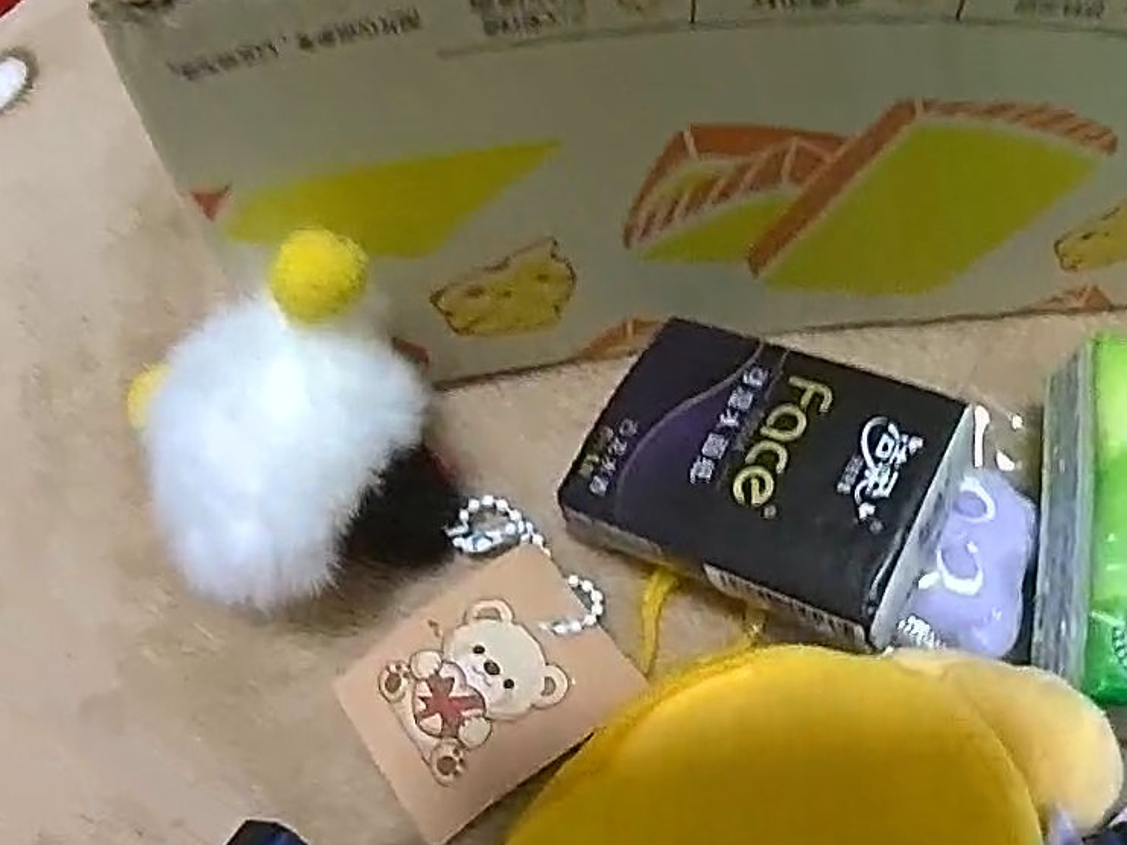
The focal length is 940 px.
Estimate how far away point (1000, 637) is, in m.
0.172
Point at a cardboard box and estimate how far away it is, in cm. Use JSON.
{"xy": [771, 181], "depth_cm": 15.0}
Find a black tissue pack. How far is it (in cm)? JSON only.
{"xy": [771, 485], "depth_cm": 15.5}
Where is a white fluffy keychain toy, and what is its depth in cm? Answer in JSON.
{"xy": [271, 470], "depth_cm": 13.5}
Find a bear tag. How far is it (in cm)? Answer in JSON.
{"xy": [484, 713], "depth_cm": 16.5}
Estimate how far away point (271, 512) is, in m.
0.137
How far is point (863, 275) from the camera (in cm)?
18.2
